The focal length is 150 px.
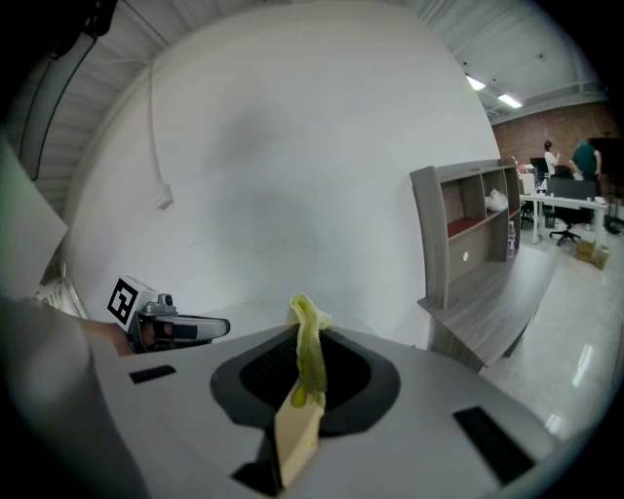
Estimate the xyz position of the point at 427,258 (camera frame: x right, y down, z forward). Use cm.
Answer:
(51.7, 3.0, 56.0)

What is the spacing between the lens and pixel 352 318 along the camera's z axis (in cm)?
31.6

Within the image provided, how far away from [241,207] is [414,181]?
676 millimetres

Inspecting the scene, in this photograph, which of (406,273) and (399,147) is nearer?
(399,147)

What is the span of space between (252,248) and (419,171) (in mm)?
697

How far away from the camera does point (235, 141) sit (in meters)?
0.437

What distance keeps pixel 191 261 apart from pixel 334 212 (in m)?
0.646

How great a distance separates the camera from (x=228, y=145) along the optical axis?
43.9 cm

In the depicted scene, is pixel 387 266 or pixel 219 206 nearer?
pixel 219 206

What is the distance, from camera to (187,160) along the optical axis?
0.437 m

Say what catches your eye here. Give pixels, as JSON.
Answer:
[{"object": "yellow-green cloth", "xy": [310, 351]}]

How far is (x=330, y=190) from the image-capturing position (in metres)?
0.503

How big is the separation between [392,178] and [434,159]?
0.854ft

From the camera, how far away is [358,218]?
532 millimetres

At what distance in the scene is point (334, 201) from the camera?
0.513m

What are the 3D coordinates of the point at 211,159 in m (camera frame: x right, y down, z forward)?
(-0.391, -0.360, 0.447)

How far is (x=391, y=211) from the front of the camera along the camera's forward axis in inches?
20.78

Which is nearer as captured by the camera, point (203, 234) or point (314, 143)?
point (314, 143)
